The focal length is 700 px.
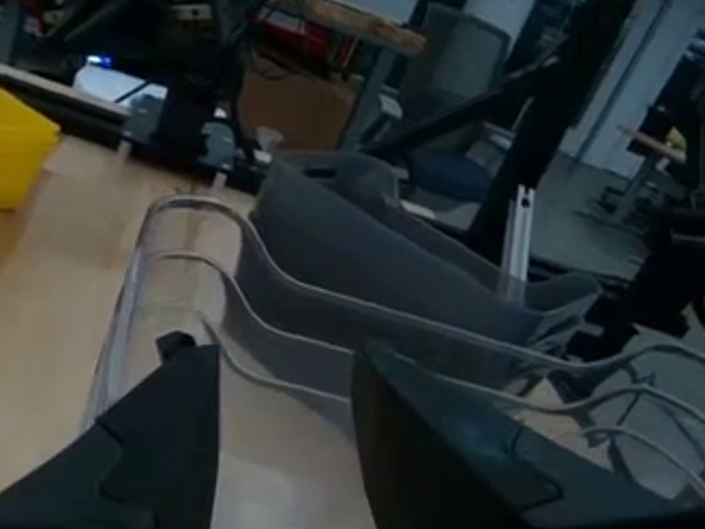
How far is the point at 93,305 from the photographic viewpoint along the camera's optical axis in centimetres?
46.6

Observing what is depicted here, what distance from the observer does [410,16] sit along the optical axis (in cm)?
239.5

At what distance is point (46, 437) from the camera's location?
34.0 cm

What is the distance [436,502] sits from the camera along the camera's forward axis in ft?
0.254

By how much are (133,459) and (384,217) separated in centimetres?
48.0

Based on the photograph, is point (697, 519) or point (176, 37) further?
point (176, 37)

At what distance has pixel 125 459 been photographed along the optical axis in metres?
0.064

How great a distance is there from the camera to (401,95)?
315.5 centimetres

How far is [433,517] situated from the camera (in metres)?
0.078

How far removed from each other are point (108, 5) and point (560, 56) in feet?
1.550

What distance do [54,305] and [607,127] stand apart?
528.5 centimetres

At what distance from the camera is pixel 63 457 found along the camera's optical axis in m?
0.064

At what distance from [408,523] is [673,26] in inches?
225.39

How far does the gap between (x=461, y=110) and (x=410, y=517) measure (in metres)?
0.759

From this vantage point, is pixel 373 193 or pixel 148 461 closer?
pixel 148 461

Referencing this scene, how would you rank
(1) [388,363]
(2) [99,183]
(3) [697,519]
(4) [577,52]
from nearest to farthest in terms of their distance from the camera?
(3) [697,519], (1) [388,363], (2) [99,183], (4) [577,52]

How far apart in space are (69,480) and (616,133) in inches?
220.31

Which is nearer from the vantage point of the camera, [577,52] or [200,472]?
[200,472]

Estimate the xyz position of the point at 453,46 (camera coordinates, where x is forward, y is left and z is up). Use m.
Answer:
(3.129, -0.423, 0.954)

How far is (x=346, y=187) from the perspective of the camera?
1.767 feet

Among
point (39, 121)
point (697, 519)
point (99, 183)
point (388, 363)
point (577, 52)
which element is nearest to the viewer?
point (697, 519)

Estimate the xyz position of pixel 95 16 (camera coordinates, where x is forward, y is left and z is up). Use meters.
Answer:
(0.515, 0.201, 0.195)

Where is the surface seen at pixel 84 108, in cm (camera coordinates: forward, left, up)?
(77.8, 31.6, 18.5)
